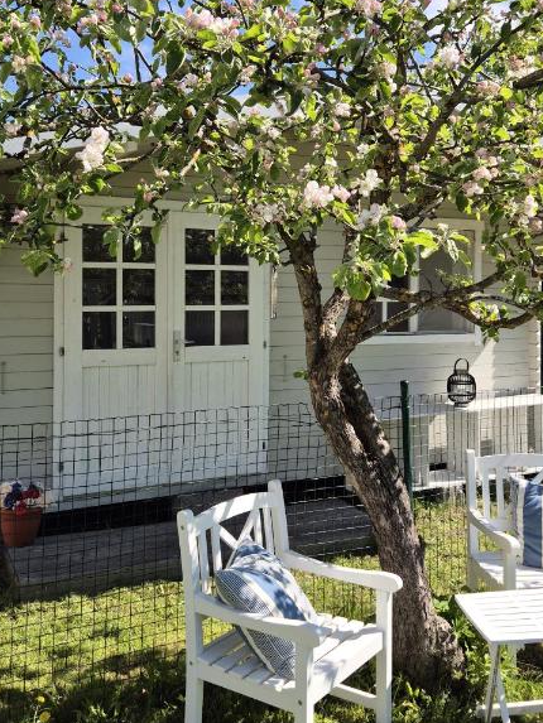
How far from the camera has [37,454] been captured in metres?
6.25

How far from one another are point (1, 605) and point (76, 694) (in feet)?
4.50

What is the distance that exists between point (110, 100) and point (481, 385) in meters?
6.04

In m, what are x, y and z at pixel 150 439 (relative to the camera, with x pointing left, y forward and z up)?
(0.96, 6.30, -0.62)

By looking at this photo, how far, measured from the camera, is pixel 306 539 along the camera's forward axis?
5933mm

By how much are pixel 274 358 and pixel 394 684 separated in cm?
377

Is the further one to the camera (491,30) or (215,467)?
(215,467)

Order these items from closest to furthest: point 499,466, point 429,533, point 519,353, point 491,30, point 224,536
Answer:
point 491,30 → point 224,536 → point 499,466 → point 429,533 → point 519,353

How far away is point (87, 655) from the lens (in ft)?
14.4

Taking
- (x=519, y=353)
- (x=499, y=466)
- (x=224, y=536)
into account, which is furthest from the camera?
(x=519, y=353)

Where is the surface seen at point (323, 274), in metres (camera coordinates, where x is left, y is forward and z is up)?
(-0.50, 7.32, 0.83)

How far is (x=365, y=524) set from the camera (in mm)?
6099

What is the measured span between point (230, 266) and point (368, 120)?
11.5 feet

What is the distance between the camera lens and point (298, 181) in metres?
3.35

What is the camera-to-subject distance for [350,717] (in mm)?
3727

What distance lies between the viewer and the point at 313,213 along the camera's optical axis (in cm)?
285

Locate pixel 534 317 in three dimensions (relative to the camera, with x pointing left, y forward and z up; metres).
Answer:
(-1.16, 3.36, 0.19)

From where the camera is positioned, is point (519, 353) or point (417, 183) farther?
point (519, 353)

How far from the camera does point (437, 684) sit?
12.6 ft

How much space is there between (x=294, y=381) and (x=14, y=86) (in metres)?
4.07

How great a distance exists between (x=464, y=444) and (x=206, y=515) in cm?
450

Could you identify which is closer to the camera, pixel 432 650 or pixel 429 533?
pixel 432 650

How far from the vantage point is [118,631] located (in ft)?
15.3
